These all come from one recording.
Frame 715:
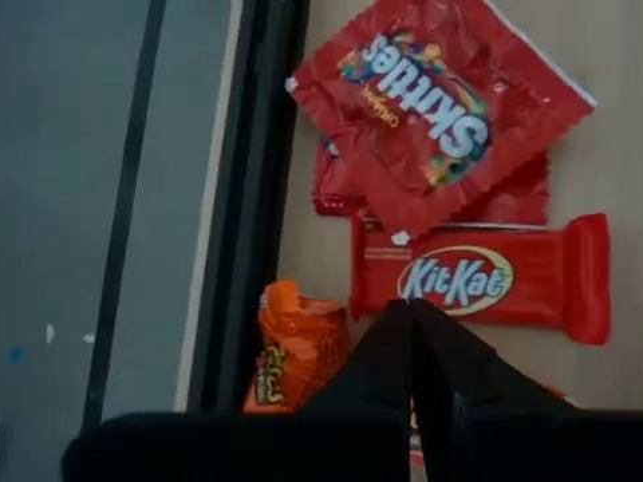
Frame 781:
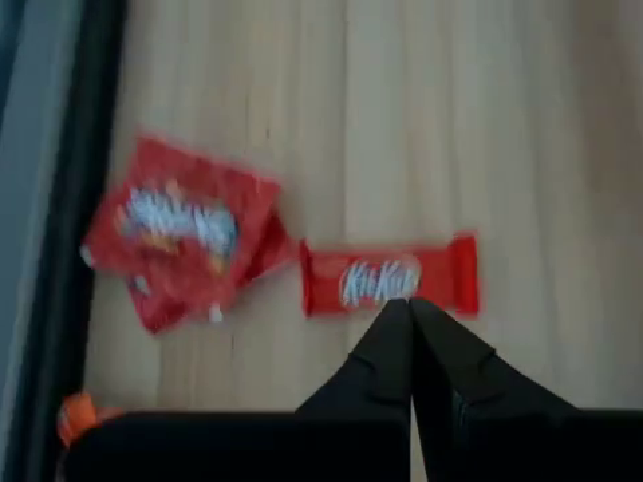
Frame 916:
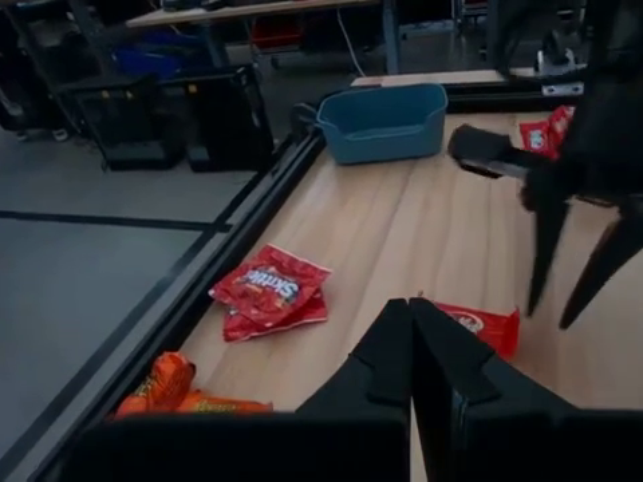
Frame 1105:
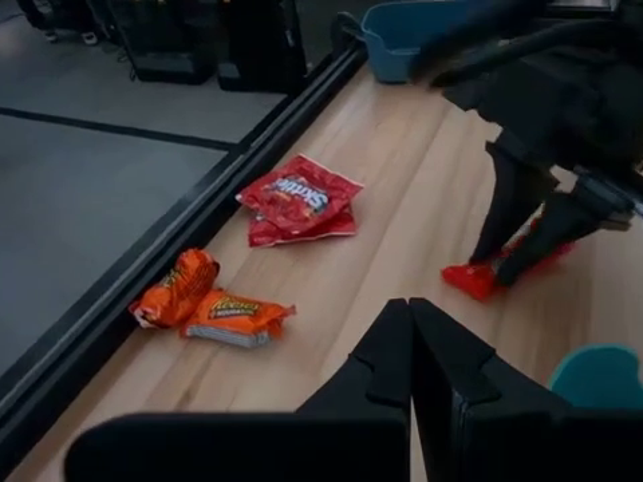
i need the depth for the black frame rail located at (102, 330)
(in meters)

0.28 m

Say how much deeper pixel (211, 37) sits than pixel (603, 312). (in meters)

2.31 m

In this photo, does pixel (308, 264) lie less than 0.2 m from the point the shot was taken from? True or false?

False

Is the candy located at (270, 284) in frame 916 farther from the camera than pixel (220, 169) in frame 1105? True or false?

False

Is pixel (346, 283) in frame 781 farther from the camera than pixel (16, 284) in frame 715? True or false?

False

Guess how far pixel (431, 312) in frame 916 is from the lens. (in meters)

0.09 m

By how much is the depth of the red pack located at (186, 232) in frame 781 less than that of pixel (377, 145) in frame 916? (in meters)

0.31 m

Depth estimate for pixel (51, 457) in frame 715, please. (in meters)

1.40 m

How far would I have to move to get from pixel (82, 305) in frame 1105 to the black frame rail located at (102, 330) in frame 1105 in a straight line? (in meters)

1.43 m

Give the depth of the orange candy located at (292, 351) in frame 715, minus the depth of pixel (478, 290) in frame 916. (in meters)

-0.20 m

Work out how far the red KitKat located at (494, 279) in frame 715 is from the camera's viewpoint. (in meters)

0.13 m

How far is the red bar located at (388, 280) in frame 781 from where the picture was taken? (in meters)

0.20 m

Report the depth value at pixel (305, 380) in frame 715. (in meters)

0.14 m

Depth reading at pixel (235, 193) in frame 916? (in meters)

2.39 m

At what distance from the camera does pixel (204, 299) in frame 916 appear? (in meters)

0.38 m

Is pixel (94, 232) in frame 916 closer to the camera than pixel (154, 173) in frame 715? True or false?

False

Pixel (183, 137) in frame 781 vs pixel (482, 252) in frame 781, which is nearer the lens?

Pixel (482, 252) in frame 781

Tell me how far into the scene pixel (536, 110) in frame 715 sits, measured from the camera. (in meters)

0.13 m

